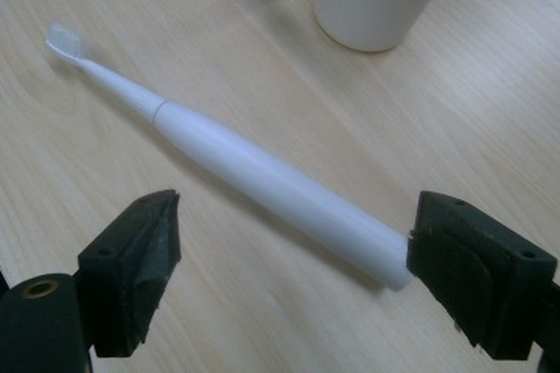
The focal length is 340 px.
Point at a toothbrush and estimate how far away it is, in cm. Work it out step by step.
Pixel: (262, 179)
Endpoints: (216, 176), (241, 136)
Apparent size = √((241 − 216)² + (176 − 136)²) = 47 px
True size ≈ 2.5 cm
Depth = focal length × true size ÷ apparent size = 340 × 2.5 ÷ 47 = 18.1 cm
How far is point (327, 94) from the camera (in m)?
0.213
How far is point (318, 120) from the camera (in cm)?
20.5
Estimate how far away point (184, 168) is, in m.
0.184
